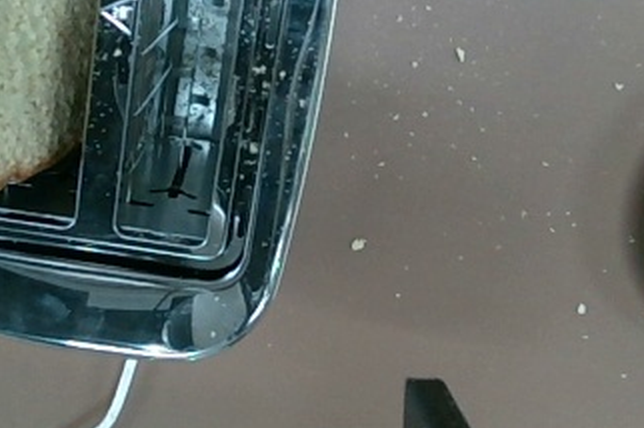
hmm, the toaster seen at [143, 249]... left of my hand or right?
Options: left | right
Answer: left
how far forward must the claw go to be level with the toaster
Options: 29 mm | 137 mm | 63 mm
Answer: 137 mm
